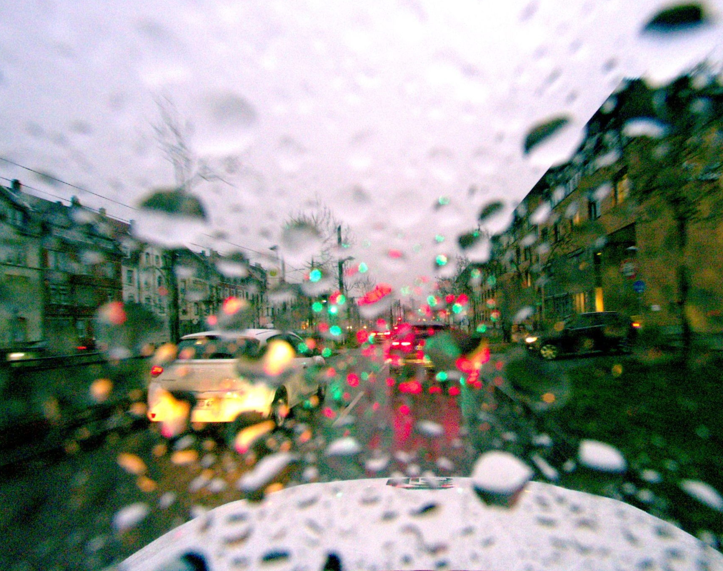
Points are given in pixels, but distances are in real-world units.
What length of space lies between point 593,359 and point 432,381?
21.0 ft

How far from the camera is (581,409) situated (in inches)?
223

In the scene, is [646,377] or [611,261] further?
[611,261]

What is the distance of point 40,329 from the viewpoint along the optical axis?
44.8 meters

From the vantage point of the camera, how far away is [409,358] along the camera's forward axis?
961 cm

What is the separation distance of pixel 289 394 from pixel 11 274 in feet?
155

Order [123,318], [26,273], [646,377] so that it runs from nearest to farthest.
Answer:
[646,377]
[26,273]
[123,318]

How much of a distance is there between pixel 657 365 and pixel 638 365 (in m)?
0.44

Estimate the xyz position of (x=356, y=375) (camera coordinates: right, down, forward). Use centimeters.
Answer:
(-7, 213, 961)

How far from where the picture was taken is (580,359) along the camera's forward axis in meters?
12.5

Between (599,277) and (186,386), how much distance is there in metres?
10.4

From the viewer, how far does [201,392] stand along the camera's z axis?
16.8 feet

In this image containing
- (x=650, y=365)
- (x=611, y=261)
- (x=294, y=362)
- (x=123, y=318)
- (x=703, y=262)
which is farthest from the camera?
(x=123, y=318)

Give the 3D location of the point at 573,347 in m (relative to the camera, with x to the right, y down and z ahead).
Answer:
(7.17, 2.06, 12.84)

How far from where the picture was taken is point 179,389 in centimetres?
513

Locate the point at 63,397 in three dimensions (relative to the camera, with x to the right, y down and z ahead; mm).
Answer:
(-4075, 1573, 6144)

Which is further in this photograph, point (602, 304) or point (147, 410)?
point (602, 304)

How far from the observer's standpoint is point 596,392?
6588 millimetres

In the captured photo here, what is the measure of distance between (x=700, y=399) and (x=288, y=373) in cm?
626

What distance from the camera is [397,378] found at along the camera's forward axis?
9.55 meters

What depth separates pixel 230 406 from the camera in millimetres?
5072

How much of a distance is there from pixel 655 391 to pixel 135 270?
2488 inches

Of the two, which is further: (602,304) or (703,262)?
(703,262)
